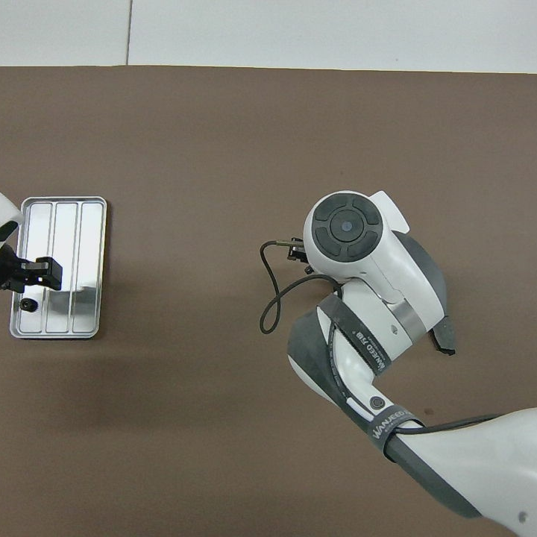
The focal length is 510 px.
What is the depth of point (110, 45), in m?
0.936
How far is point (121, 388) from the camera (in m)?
0.844
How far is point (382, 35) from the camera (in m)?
0.943
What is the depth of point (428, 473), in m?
0.429
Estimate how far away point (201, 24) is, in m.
0.941
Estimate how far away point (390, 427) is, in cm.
45.6
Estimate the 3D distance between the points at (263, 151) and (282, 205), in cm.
10.2
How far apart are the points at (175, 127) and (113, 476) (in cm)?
59.8
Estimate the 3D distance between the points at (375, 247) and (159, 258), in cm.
52.5
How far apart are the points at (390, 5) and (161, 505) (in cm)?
96.4
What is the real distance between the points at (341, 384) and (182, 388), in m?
0.451
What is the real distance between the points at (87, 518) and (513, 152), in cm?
93.9
